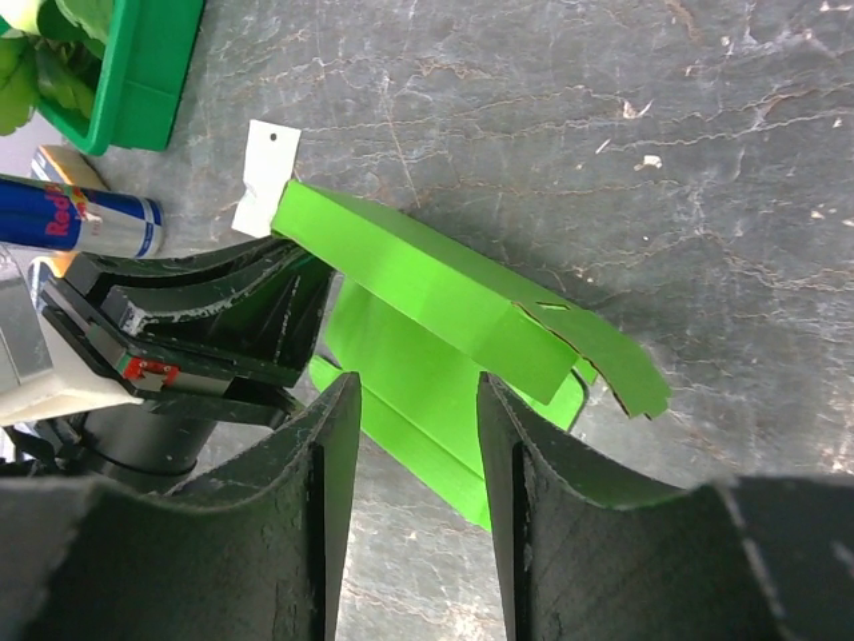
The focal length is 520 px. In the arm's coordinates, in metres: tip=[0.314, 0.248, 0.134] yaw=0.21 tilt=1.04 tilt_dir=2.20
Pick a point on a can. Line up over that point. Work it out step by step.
Can: at (58, 217)
Spot straight below the gripper: (562, 362)
Gap right in the image ≈ -0.342 m
Gap up in the image ≈ 0.102 m
Image right, in the arm's axes = (cos(yaw), sin(yaw)) = (cos(0.21), sin(0.21)) = (0.978, 0.208)
Image up, in the arm's axes = (-sin(yaw), cos(yaw)) = (-0.208, 0.978)
Move = gap right * image right + gap up * image up = -0.342 * (0.978, 0.208) + 0.102 * (-0.208, 0.978) = (-0.356, 0.029) m
Goal = tip + move = (0.314, 0.248) + (-0.356, 0.029) = (-0.042, 0.277) m
Distance to move = sqrt((-0.356)^2 + 0.029^2) = 0.357 m
Already lined up (within 0.02 m)? 0.357 >= 0.02, so no
